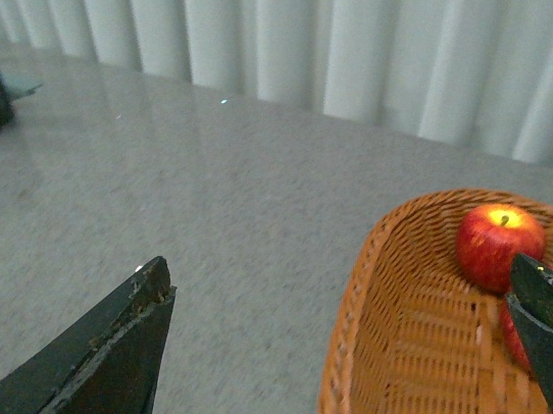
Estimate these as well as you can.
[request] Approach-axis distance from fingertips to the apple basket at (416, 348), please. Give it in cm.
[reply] Close to 12.6 centimeters.
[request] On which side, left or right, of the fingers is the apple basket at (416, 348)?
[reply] From what I can see, right.
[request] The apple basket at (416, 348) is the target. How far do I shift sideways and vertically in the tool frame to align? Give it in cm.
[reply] Shift 8.5 centimeters to the right and 20.2 centimeters down.
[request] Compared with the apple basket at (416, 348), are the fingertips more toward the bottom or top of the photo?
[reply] The fingertips are nearer the top of the photo than the apple basket at (416, 348).
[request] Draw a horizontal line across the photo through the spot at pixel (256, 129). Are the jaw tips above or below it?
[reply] The jaw tips appear below the spot at pixel (256, 129) in the photo.
